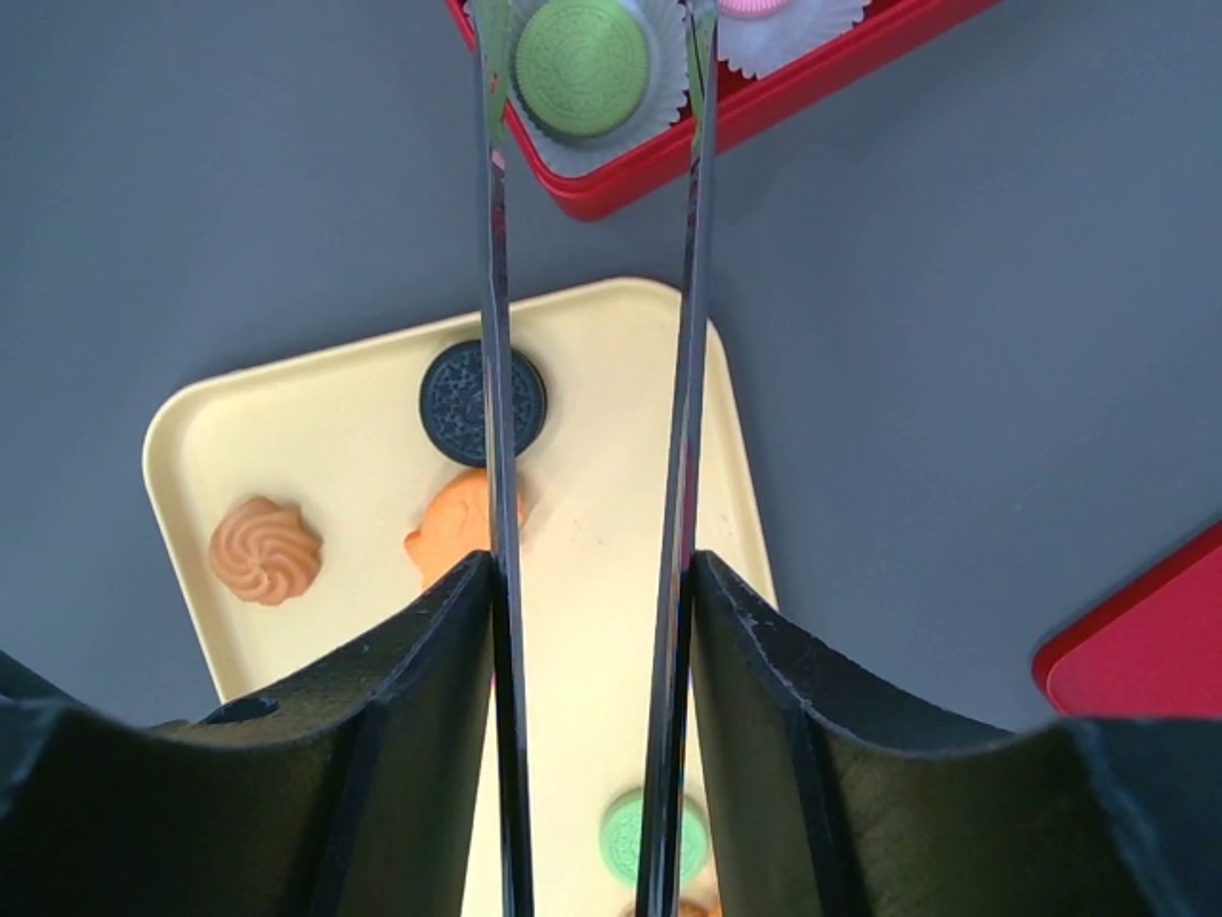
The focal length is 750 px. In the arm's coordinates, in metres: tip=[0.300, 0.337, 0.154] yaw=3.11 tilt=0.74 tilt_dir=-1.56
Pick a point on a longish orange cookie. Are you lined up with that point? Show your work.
Longish orange cookie: pixel (455, 526)
Where the gripper would land if lowered straight down: (609, 470)
Error right in the image ≈ -0.054 m
Error up in the image ≈ -0.019 m
Image right, in the arm's axes = (cos(yaw), sin(yaw)) = (cos(3.11), sin(3.11)) = (-1.000, 0.032)
Image up, in the arm's axes = (-sin(yaw), cos(yaw)) = (-0.032, -1.000)
Move = error right × image right + error up × image up = -0.054 × (-1.000, 0.032) + (-0.019) × (-0.032, -1.000) = (0.055, 0.017) m
Goal = tip + move = (0.300, 0.337) + (0.055, 0.017) = (0.355, 0.354) m
Length of the move = √(0.055² + 0.017²) = 0.058 m
Lined up (within 0.02 m)? 0.058 ≥ 0.02, so no
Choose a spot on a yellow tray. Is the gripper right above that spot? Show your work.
Yellow tray: pixel (316, 430)
Where the gripper would land if lowered straight down: (609, 470)
Error right in the image ≈ -0.111 m
Error up in the image ≈ 0.013 m
Image right, in the arm's axes = (cos(yaw), sin(yaw)) = (cos(3.11), sin(3.11)) = (-1.000, 0.032)
Image up, in the arm's axes = (-sin(yaw), cos(yaw)) = (-0.032, -1.000)
Move = error right × image right + error up × image up = -0.111 × (-1.000, 0.032) + 0.013 × (-0.032, -1.000) = (0.111, -0.017) m
Goal = tip + move = (0.300, 0.337) + (0.111, -0.017) = (0.411, 0.320) m
Length of the move = √(0.111² + (-0.017)²) = 0.112 m
Lined up (within 0.02 m)? 0.112 ≥ 0.02, so no
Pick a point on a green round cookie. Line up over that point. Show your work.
Green round cookie: pixel (625, 816)
Where the gripper would land if lowered straight down: (609, 470)
Error right in the image ≈ 0.008 m
Error up in the image ≈ -0.142 m
Image right, in the arm's axes = (cos(yaw), sin(yaw)) = (cos(3.11), sin(3.11)) = (-1.000, 0.032)
Image up, in the arm's axes = (-sin(yaw), cos(yaw)) = (-0.032, -1.000)
Move = error right × image right + error up × image up = 0.008 × (-1.000, 0.032) + (-0.142) × (-0.032, -1.000) = (-0.003, 0.142) m
Goal = tip + move = (0.300, 0.337) + (-0.003, 0.142) = (0.297, 0.479) m
Length of the move = √((-0.003)² + 0.142²) = 0.142 m
Already lined up (within 0.02 m)? 0.142 ≥ 0.02, so no
